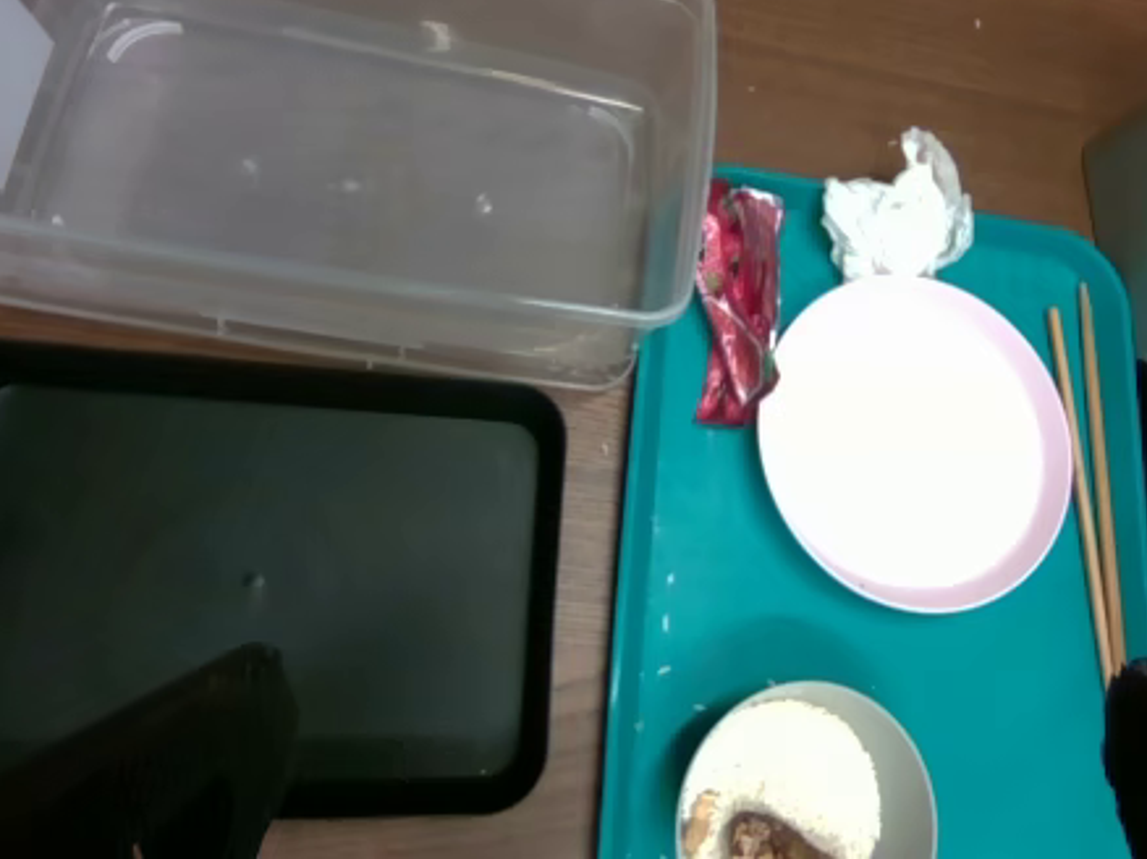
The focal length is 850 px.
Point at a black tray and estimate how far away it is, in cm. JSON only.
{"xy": [163, 509], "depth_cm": 38.1}
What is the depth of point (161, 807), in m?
0.07
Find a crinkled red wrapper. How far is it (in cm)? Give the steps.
Location: (745, 213)
Endpoints: (733, 426), (741, 190)
Apparent span = √((741 - 733)² + (426 - 190)²) = 236 px
True span ≈ 12.9 cm
Depth = focal length · true span / apparent span = 850 · 12.9 / 236 = 46.5 cm
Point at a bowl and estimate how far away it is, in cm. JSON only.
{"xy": [902, 776], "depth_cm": 40.1}
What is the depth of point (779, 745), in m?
0.41
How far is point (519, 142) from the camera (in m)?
0.47
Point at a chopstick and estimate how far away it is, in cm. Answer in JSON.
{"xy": [1054, 318], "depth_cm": 52.3}
